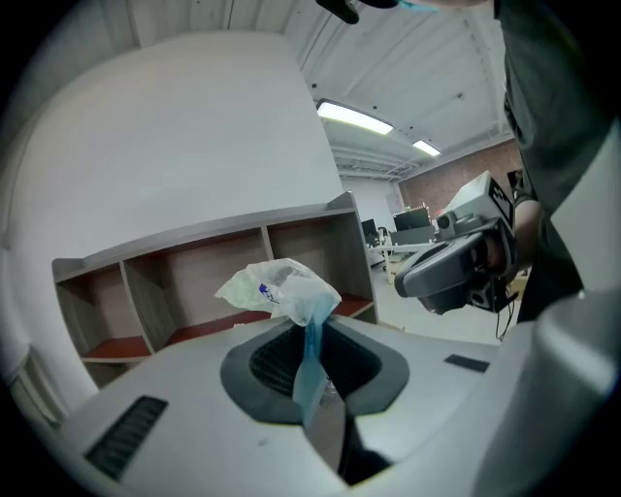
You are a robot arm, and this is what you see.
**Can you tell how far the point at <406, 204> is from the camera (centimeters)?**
~482.9 cm

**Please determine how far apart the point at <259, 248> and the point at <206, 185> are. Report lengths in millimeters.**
~243 mm

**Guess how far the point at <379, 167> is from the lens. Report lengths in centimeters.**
~382.3 cm

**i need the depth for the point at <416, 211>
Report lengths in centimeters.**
~202.5 cm

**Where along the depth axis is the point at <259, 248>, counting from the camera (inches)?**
~15.8 in

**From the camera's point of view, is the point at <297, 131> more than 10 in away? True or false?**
true

